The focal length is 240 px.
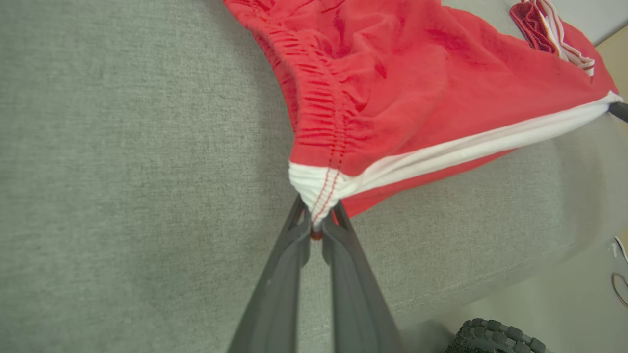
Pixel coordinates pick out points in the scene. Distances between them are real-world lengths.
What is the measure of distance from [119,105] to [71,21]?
1.93 inches

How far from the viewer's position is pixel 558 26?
0.293 metres

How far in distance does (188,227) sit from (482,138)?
176 mm

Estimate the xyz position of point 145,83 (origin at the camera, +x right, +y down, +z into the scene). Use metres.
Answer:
(-0.075, -0.040, 0.104)

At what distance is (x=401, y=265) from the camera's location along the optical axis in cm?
13.1

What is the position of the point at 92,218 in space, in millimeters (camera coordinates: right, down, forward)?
(-84, 18, 88)

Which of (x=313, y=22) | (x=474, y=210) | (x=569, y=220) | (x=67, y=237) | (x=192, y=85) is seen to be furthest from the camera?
(x=569, y=220)

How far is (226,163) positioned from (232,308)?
6.2cm

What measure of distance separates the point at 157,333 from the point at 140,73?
10.9 centimetres

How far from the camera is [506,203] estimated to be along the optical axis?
0.567ft

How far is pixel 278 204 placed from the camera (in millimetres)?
113

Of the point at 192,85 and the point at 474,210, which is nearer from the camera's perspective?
the point at 192,85

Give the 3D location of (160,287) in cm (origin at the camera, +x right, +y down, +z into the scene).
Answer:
(-5.9, 4.5, 9.0)

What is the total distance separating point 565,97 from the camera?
0.186 m

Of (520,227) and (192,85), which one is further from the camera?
(520,227)

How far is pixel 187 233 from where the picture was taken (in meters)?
0.098

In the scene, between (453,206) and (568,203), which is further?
(568,203)

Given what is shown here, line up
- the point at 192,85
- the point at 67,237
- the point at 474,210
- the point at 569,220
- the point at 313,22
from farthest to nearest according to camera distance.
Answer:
the point at 569,220 > the point at 474,210 > the point at 313,22 > the point at 192,85 > the point at 67,237

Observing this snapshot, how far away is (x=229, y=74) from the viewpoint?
11.9 cm

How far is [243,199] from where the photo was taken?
0.107m

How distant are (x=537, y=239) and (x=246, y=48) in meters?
0.253

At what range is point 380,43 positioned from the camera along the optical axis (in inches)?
5.71

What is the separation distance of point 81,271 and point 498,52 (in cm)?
30.6
